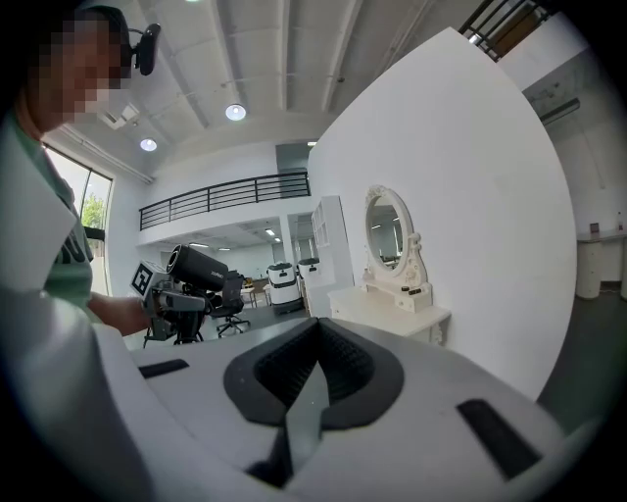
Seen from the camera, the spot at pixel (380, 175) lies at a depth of 3 ft.
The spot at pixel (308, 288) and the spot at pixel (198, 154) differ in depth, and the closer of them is the spot at pixel (308, 288).
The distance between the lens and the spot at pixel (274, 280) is 10 ft.
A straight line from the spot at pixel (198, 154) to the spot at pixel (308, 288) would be 18 ft long.
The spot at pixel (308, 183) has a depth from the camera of 13 ft.
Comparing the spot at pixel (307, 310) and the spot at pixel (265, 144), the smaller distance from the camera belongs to the spot at pixel (307, 310).
